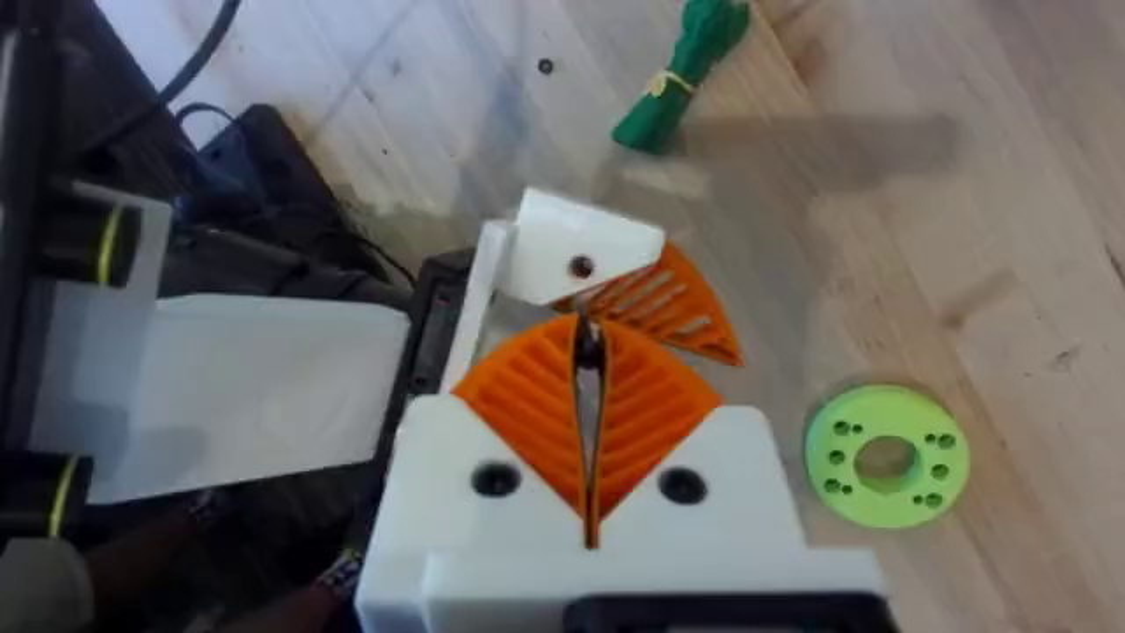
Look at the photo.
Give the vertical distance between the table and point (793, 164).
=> 0.0 cm
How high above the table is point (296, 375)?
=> 23.7 cm
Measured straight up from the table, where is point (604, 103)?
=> 0.0 cm
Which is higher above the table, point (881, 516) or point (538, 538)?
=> Point (538, 538)
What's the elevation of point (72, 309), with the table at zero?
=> 28.7 cm
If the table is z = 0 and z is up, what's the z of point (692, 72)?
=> 2.2 cm
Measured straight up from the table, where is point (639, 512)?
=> 32.3 cm
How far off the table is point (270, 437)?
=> 24.5 cm
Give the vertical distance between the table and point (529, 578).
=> 33.9 cm
